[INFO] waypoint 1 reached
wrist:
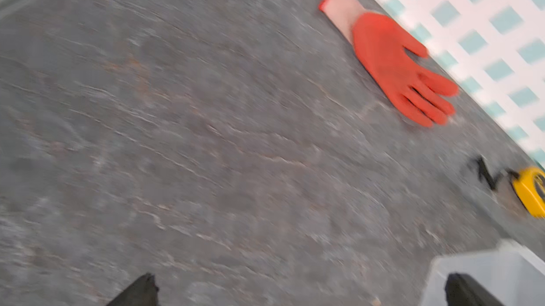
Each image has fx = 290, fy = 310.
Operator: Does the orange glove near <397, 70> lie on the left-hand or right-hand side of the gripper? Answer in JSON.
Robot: {"value": "right"}
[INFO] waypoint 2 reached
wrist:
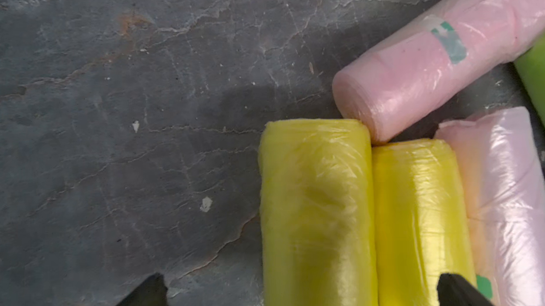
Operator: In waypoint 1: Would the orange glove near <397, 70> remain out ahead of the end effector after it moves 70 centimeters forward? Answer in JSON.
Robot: {"value": false}
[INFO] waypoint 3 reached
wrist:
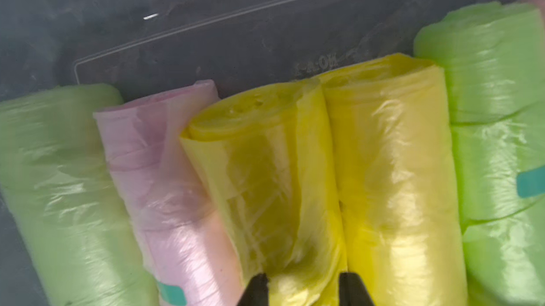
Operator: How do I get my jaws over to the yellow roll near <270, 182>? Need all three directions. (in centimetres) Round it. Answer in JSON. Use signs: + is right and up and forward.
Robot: {"right_cm": -1, "up_cm": 3, "forward_cm": 2}
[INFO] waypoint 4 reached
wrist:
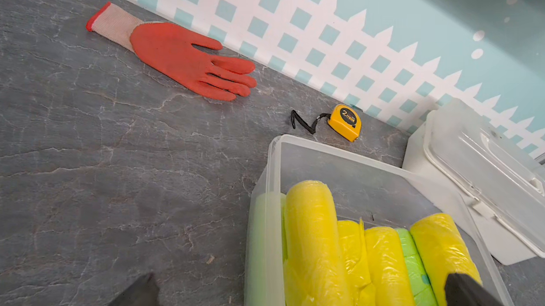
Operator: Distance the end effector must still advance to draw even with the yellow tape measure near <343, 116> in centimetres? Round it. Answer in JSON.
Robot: {"value_cm": 40}
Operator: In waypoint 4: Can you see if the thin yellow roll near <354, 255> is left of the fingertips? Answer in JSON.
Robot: {"value": false}
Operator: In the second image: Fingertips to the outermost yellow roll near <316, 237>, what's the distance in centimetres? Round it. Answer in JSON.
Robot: {"value_cm": 4}
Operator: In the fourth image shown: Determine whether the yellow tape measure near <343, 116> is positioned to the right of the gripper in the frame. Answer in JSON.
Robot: {"value": true}
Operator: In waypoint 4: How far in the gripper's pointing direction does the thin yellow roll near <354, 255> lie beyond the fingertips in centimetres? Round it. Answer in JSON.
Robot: {"value_cm": 16}
